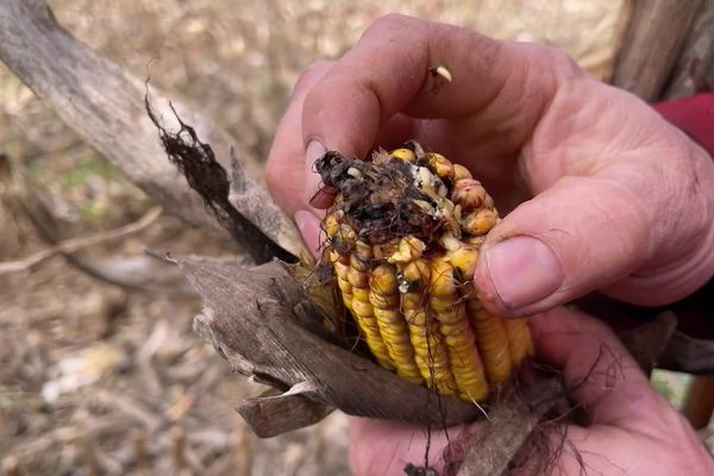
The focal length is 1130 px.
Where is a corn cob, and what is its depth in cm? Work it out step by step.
Location: (419, 270)
Edge pixels: (371, 158), (478, 399)
Size in pixels = sqrt((478 - 371)^2 + (399 - 158)^2) = 264 px
Actual size ≈ 6.0 cm
Distance = focal length * actual size / size in pixels = 1130 * 6.0 / 264 = 25.7 cm
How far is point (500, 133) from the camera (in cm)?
35.5
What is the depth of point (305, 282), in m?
0.290
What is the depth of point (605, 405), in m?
0.327
